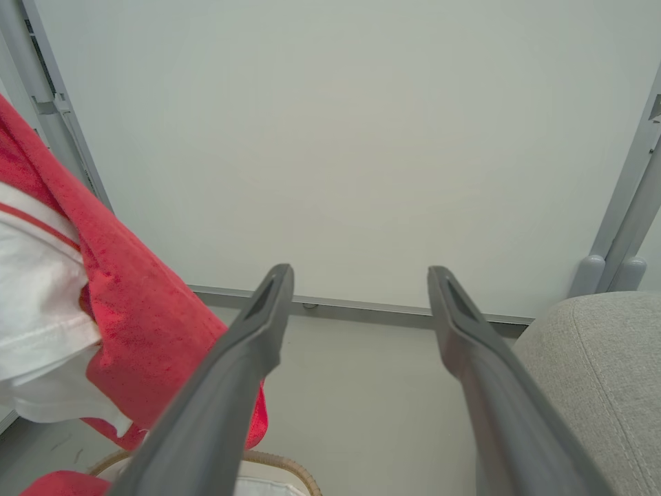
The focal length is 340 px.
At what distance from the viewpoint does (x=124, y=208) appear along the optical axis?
29.03 inches

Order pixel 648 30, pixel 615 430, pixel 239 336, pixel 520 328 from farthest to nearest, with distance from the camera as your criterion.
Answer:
pixel 520 328, pixel 648 30, pixel 615 430, pixel 239 336

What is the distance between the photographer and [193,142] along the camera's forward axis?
2.030 feet

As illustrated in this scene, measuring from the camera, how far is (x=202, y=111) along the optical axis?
23.03 inches

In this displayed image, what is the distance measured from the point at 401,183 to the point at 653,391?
423 mm

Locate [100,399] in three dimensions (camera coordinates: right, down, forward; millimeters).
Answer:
(-139, 92, 207)

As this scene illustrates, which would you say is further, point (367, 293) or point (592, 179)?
point (367, 293)

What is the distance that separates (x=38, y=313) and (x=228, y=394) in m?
0.16

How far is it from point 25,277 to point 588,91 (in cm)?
62.3

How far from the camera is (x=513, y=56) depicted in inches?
17.42

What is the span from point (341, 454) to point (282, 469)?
17.3cm

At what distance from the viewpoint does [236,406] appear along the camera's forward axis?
7.2 centimetres

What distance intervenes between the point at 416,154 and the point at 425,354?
0.41 m

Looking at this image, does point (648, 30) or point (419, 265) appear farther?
point (419, 265)

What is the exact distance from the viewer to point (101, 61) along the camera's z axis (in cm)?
57.4

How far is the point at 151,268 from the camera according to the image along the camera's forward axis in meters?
0.20

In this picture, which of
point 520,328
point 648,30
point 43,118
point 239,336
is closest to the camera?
point 239,336

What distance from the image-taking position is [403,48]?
46.8 cm

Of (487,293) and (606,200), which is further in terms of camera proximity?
(487,293)

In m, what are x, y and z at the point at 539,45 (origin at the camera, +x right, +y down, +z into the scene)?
(0.280, -0.271, 0.430)

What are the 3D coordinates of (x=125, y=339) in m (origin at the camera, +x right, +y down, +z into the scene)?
(-0.114, 0.052, 0.193)

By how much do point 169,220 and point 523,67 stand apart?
0.69 metres

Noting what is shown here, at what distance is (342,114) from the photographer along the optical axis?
21.09 inches
